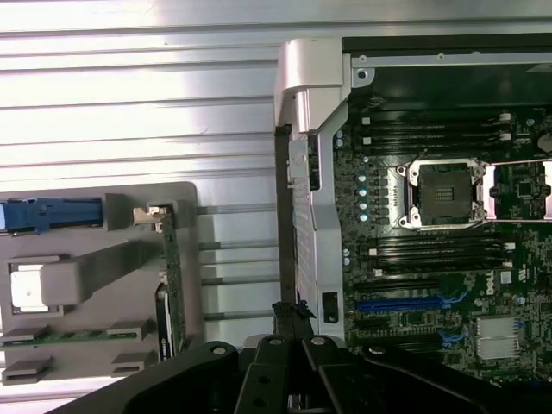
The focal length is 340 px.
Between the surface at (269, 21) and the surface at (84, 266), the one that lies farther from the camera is the surface at (269, 21).
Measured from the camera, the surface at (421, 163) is 36 cm away.
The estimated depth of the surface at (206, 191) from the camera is 37 cm.
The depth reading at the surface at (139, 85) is 37 cm.
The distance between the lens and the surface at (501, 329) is 37 cm.
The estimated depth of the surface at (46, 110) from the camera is 37 cm.
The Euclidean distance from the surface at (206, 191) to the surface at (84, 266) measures 16 cm.
